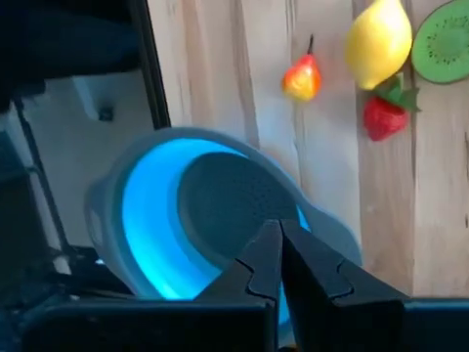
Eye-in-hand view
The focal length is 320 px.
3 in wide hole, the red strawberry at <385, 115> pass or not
yes
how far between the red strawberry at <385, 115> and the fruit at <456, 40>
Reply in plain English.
The distance is about 2.4 in.
